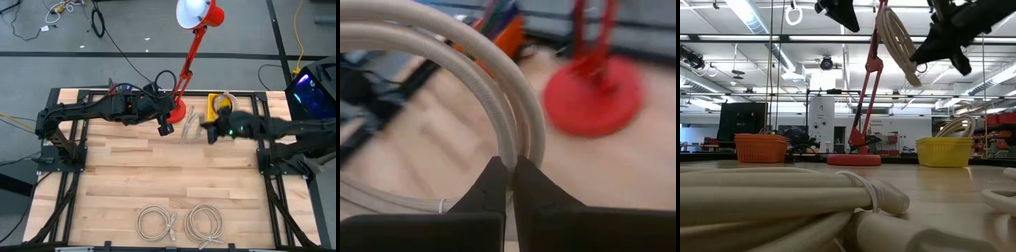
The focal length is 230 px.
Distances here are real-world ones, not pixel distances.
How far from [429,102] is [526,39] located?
278 millimetres

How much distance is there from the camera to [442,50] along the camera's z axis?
0.082m

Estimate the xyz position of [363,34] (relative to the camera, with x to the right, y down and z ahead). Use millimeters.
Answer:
(-51, -33, 76)

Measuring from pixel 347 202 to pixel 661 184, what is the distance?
311 mm

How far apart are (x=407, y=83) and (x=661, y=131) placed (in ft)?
1.975

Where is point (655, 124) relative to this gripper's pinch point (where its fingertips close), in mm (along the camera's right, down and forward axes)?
(195, -21, 211)

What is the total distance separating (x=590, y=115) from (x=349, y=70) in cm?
51.0

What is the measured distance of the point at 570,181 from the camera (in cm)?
32.1

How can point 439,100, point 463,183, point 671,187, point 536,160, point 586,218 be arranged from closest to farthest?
point 586,218 < point 536,160 < point 671,187 < point 463,183 < point 439,100

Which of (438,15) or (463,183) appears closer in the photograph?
(438,15)

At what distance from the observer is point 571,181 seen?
1.048ft

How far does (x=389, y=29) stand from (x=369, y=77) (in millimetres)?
565

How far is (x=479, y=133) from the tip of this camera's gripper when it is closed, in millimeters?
330

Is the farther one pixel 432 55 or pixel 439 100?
pixel 439 100

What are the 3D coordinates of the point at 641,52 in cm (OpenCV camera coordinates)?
(20.6, -11.4, 37.5)

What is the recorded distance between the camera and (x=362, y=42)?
8.1cm

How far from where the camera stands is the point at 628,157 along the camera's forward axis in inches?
12.21

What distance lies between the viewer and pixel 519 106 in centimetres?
9.8

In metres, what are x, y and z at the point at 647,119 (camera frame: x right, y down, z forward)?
(0.189, -0.009, 0.329)

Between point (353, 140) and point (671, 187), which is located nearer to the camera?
point (671, 187)

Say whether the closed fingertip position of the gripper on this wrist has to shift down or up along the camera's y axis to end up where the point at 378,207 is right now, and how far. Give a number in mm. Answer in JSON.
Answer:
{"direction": "down", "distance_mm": 26}

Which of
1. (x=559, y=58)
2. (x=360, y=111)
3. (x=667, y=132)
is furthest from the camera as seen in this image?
(x=360, y=111)

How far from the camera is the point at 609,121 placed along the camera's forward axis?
1.057ft

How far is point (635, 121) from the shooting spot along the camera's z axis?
33.4 centimetres

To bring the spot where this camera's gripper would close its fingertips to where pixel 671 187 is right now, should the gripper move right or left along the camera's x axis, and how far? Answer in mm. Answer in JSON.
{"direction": "right", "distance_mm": 185}

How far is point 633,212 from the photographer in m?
0.038

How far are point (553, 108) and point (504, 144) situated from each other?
286 mm
